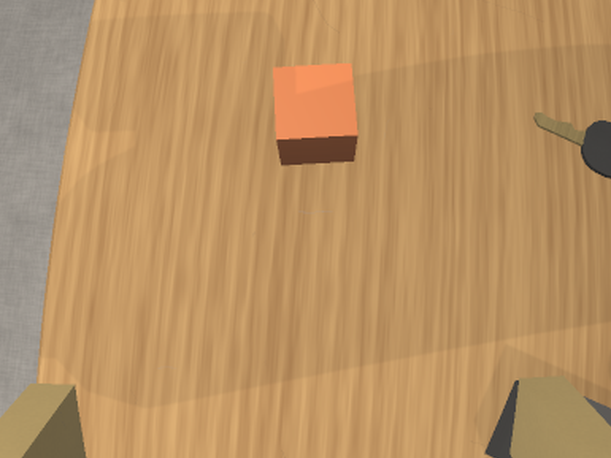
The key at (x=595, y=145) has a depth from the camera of 269mm.
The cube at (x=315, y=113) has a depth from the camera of 245mm.
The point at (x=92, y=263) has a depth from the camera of 265mm.
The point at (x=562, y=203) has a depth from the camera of 266mm.
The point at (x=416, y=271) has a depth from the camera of 261mm.
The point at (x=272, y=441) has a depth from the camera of 247mm.
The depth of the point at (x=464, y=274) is 260mm.
